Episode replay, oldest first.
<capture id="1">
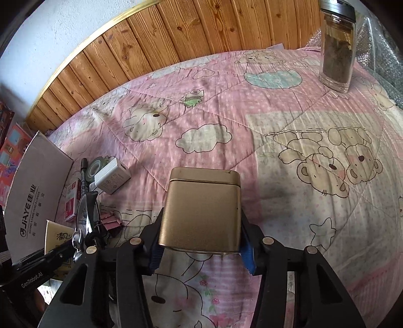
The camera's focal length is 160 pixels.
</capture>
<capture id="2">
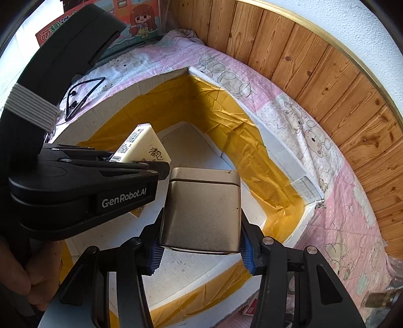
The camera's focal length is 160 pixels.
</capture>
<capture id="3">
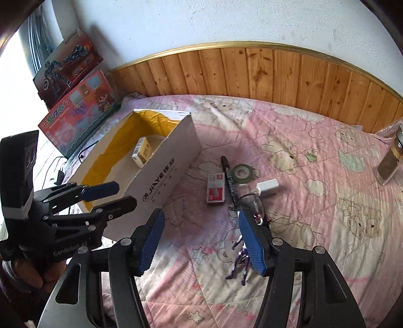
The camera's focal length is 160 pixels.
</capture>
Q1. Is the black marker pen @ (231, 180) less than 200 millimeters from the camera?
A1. No.

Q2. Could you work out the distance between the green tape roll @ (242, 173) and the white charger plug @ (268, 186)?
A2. 75 millimeters.

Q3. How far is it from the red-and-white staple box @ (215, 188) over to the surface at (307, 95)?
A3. 456 millimeters.

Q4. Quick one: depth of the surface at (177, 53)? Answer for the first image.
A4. 345 millimeters.

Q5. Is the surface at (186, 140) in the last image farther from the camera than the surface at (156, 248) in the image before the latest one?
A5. Yes.

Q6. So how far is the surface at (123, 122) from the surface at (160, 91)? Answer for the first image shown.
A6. 101 millimeters.

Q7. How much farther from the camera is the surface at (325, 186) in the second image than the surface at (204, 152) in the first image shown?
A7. 79 millimeters.

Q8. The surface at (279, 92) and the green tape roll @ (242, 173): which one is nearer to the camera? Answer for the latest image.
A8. The green tape roll @ (242, 173).

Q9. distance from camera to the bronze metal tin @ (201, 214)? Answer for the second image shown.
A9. 83 millimeters.

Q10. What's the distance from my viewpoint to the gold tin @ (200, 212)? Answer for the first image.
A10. 84 millimeters.

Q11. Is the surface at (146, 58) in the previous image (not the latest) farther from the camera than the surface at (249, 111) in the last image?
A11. No.

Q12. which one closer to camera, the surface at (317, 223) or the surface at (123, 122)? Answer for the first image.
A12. The surface at (317, 223).

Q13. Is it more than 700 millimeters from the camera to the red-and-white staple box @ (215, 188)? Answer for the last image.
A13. No.

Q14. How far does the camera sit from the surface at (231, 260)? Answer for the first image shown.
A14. 108 millimeters.

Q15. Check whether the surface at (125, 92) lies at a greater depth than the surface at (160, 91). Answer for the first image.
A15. Yes.

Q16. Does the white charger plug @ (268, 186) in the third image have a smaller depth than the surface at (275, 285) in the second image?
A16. No.

